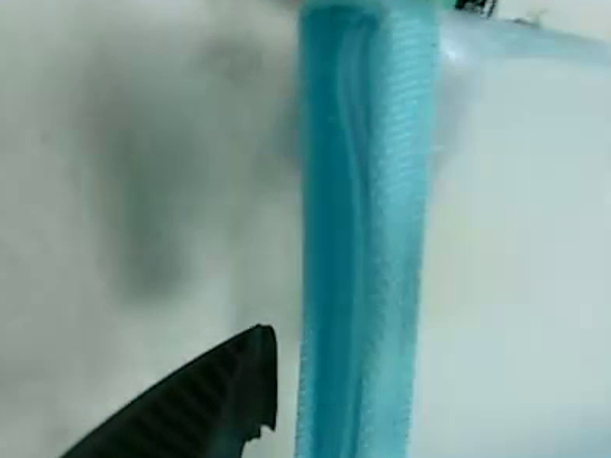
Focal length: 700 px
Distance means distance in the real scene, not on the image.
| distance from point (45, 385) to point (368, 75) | 3 in |
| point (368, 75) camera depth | 5 in |
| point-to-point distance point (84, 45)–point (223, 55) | 1 in |
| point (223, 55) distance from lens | 6 in |
